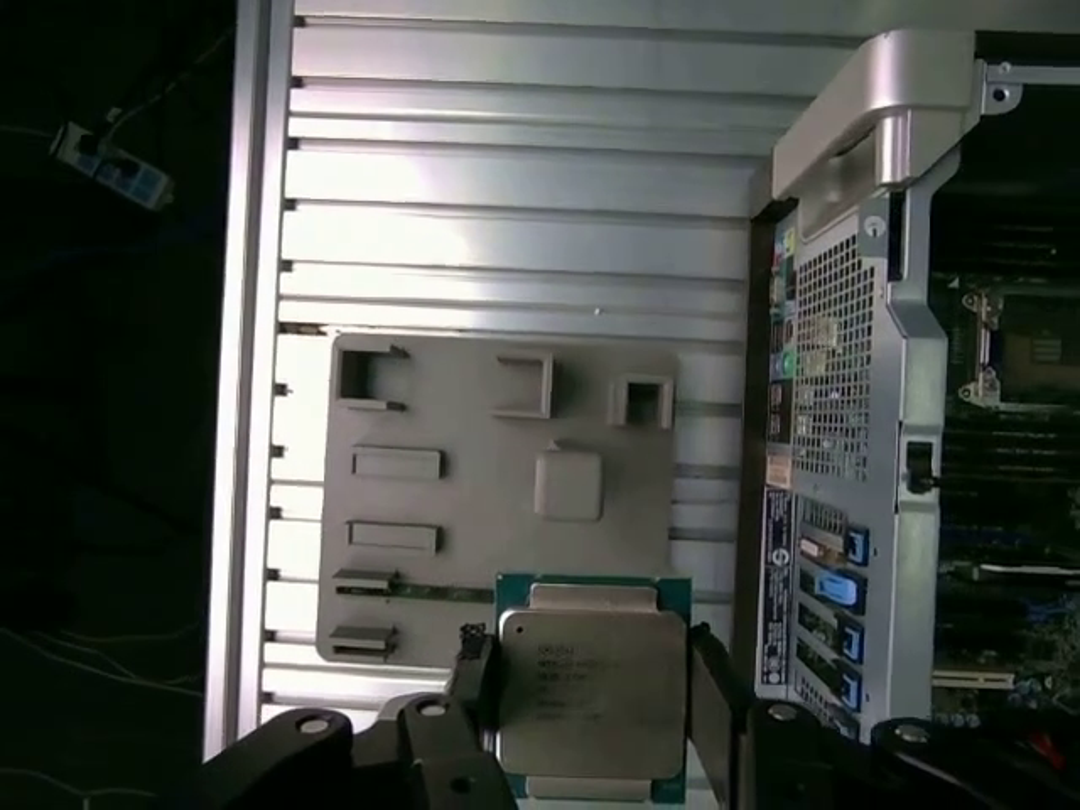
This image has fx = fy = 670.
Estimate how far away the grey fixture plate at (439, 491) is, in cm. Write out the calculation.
Real span ≈ 21.6 cm
Opposite edges: (324, 497), (668, 510)
Apparent span = √((668 − 324)² + (510 − 497)²) = 344 px
Depth = focal length × real span ÷ apparent span = 670 × 21.6 ÷ 344 = 42.1 cm
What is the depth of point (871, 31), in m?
0.42
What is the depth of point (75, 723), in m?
1.29
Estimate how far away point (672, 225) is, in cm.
42.3
